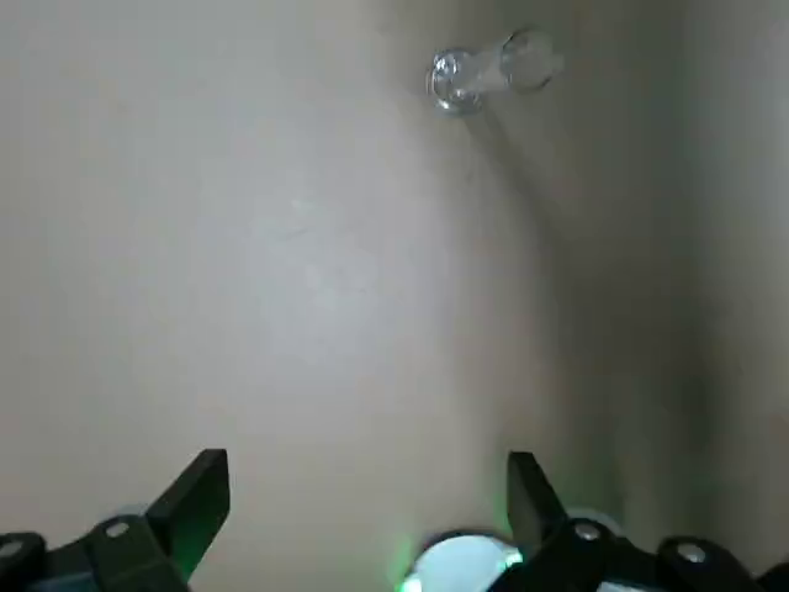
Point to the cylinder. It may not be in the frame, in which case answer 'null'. (483,75)
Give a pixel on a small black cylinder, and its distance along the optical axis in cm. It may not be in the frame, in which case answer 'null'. null
